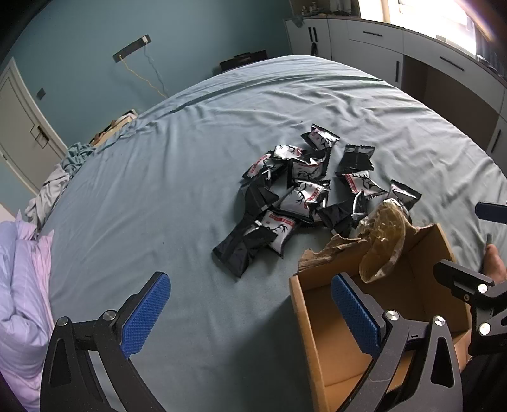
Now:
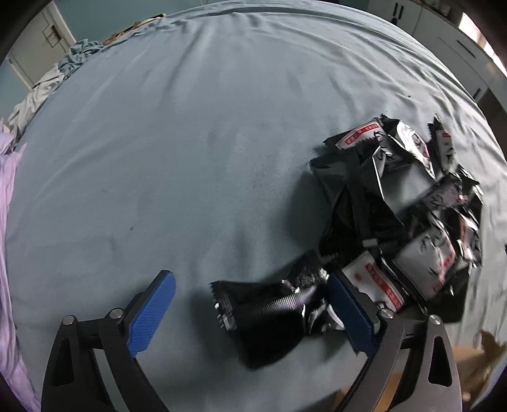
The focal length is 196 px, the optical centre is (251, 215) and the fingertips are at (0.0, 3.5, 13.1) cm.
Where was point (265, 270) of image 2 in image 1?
[225, 236]
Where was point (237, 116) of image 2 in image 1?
[201, 181]
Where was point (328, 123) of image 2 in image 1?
[245, 166]
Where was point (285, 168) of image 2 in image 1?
[227, 195]
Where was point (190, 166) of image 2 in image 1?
[185, 209]
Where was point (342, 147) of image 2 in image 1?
[251, 176]
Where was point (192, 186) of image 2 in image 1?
[187, 217]
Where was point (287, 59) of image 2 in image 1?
[222, 138]
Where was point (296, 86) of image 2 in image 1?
[227, 154]
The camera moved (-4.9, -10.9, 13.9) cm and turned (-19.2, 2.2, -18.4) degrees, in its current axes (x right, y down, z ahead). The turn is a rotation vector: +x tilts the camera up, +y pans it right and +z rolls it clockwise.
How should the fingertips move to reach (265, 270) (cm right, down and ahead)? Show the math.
Match in image 1: (225, 236)
Lens distortion: small
Corrected for the turn = (225, 236) rotated by (19.2, -2.2, 18.4) degrees = (222, 159)
Disparity in y = 159 − 270 = -111 px
Pixels from centre = 159 − 215 = -56 px
Depth = (focal length × move down − pixels from centre × move ahead) ÷ disparity = (196 × (-10.9) − (-56) × 13.9) ÷ (-111) = (-2136.4 − (-778.4)) ÷ (-111) = -1358 ÷ (-111) = 12.2 cm
Right of the camera = (x − centre x) × depth ÷ focal length = (265 − 251) × 12.2 ÷ 196 = 0.9 cm
Down from the camera = (y − centre y) × depth ÷ focal length = (270 − 215) × 12.2 ÷ 196 = 3.4 cm
From the fingertips = (right, down, depth) − fingertips = (0.9, 3.4, 12.2) − (0.0, 3.5, 13.1) = (0.9, -0.1, -0.9) cm
Would the fingertips close on that exact spot? yes
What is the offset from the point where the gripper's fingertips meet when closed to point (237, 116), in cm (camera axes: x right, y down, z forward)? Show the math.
Match in image 1: (201, 181)
Lens distortion: too large to triangulate
Depth by eye ≈ 16.2 cm
Right of the camera ≈ -1.3 cm
Down from the camera ≈ -9.0 cm
From the fingertips = (right, down, depth) − fingertips = (-1.3, -9.0, 16.2) − (0.0, 3.5, 13.1) = (-1.3, -12.5, 3.1) cm
Would the fingertips close on that exact spot? no
